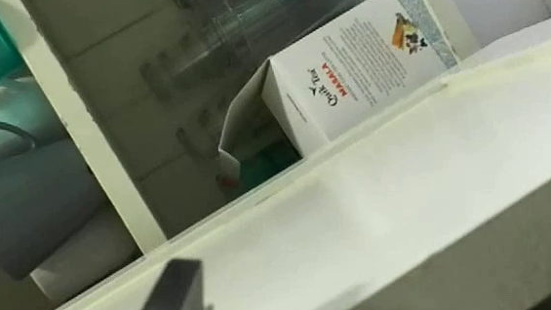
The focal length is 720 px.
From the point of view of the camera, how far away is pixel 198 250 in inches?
18.49

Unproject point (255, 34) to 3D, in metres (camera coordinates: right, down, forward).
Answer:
(-0.019, -0.109, 0.660)

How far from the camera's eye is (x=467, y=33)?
60.4 centimetres

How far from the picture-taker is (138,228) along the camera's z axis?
54.8 centimetres

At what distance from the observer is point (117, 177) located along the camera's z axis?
54.7 centimetres

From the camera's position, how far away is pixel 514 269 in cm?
17.8

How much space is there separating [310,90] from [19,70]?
0.777 ft

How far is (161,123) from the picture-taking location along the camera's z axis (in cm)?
84.5

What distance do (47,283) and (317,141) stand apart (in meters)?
0.26

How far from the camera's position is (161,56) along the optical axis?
32.05 inches

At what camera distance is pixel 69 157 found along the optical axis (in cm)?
57.2

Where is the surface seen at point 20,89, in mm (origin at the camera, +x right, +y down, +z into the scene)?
(-205, -53, 574)

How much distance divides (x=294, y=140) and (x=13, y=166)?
24.2 cm

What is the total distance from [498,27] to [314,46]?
1.313 ft

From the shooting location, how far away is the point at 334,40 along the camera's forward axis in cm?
62.3

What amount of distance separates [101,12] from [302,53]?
0.33 meters

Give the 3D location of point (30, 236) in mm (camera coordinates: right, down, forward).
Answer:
(-194, 65, 558)
